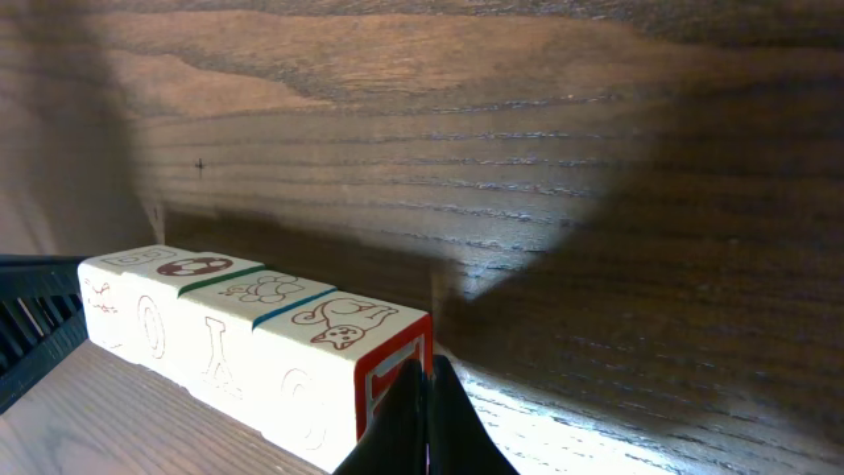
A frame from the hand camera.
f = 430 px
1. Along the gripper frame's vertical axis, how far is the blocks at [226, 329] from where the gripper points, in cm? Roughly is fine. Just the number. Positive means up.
1
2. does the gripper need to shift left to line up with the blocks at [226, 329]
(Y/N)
Y
